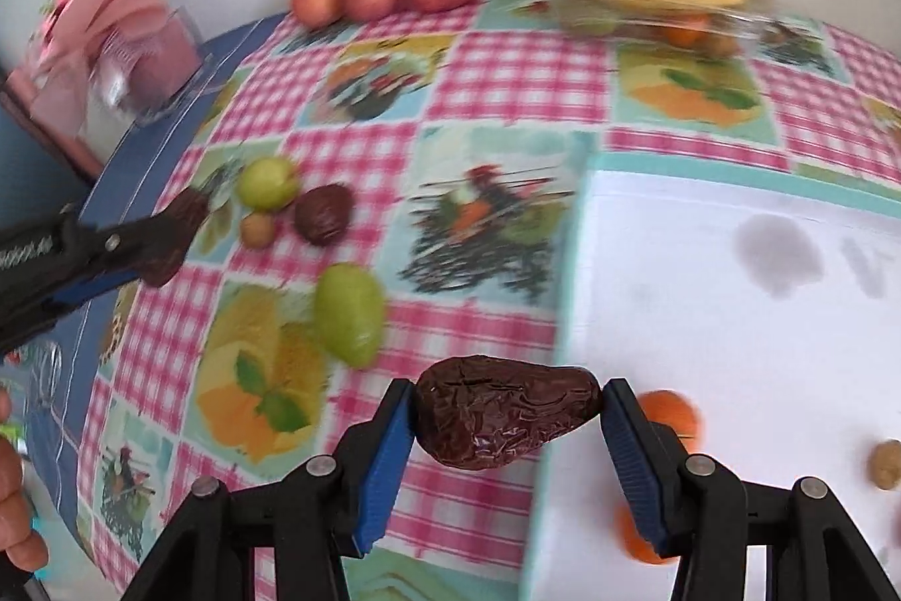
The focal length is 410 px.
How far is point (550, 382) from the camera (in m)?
0.11
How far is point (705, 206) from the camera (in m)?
0.21
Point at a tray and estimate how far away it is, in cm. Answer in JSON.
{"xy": [823, 323], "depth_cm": 17.2}
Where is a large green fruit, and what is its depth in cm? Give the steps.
Position in the image: (350, 298)
Endpoints: (349, 263), (349, 366)
Apparent size = 366 - 263 = 103 px
Actual size ~ 5.0 cm
Depth = focal length * actual size / apparent size = 410 * 5.0 / 103 = 19.9 cm
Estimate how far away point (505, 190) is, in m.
0.23
